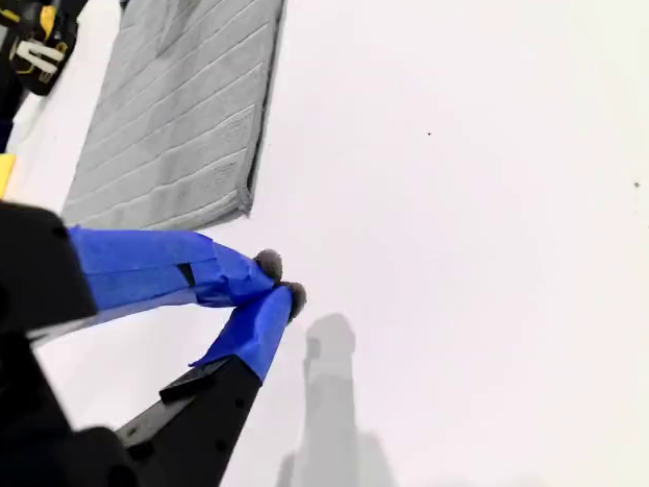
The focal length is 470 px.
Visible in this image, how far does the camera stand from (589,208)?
118mm

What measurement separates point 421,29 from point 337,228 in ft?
0.261

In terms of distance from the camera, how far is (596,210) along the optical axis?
117mm

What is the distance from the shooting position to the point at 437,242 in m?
0.144

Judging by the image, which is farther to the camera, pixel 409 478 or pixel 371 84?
pixel 371 84

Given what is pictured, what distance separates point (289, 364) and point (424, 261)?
0.066 meters

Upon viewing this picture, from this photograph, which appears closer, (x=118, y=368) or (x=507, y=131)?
(x=507, y=131)

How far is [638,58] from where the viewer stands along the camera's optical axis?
0.119 meters

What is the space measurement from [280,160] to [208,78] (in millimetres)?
109

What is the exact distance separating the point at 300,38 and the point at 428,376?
0.176 m

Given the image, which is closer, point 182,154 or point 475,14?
point 475,14

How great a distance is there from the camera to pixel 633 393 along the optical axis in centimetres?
10.1

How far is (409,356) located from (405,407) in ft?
0.047

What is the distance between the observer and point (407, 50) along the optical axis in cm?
17.6

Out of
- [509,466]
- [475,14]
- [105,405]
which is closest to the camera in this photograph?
[509,466]

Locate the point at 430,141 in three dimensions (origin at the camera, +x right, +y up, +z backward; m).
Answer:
(0.035, 0.034, -0.157)

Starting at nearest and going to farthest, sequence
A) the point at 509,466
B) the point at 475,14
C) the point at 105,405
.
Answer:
1. the point at 509,466
2. the point at 475,14
3. the point at 105,405

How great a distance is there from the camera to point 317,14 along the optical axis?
0.749 ft

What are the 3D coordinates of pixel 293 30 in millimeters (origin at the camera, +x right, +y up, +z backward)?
(-16, 108, -241)

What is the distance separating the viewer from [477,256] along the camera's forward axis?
0.134m

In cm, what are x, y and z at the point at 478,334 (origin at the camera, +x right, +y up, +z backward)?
(4.2, -2.5, -12.8)

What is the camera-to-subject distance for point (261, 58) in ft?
0.822
